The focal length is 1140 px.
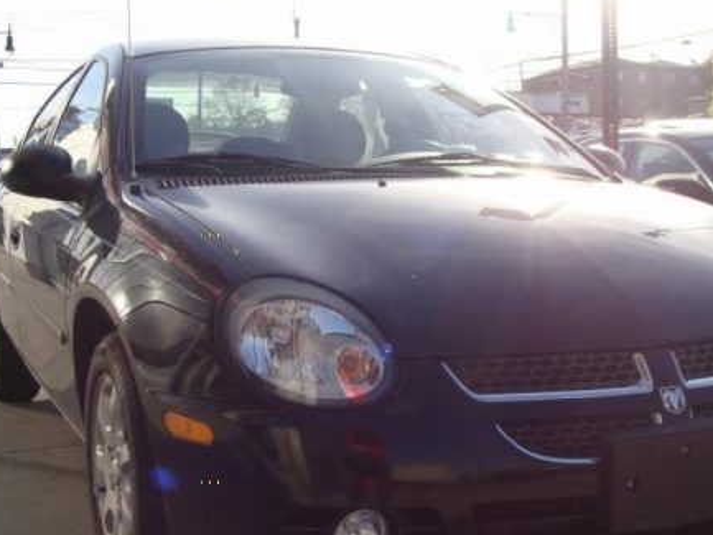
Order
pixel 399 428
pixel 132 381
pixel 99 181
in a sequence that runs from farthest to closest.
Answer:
pixel 99 181
pixel 132 381
pixel 399 428

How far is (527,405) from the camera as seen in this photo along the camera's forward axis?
7.58ft

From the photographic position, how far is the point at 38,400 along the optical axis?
5.44 metres

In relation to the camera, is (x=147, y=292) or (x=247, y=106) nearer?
(x=147, y=292)

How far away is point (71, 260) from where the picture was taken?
3387 mm

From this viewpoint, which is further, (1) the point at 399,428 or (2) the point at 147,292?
(2) the point at 147,292

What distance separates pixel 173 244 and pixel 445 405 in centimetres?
84

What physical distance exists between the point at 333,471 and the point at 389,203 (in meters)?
0.97

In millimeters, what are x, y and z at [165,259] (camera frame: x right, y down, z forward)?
(-456, -19, 2739)

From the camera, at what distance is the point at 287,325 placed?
2.43m

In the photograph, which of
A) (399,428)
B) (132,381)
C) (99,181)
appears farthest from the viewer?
(99,181)

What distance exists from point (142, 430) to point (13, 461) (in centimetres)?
194

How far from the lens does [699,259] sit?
9.07 feet

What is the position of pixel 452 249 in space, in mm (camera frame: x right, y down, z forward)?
(227, -43, 2693)

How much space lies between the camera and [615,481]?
2.28 meters

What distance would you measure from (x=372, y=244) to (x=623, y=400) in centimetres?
70

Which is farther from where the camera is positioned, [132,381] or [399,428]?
[132,381]

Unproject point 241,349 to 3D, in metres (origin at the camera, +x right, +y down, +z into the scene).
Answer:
(-0.24, 0.17, 2.42)

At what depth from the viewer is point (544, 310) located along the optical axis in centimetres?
247

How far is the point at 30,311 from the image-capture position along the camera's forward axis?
4078 millimetres

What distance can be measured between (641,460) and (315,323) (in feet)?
2.41

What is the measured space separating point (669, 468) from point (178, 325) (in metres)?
1.11

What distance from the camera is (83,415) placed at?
128 inches
